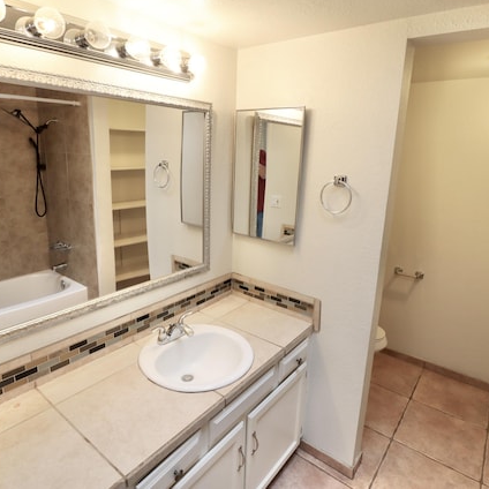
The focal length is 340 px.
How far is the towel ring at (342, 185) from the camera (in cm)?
156.6
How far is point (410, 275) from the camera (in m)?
2.713
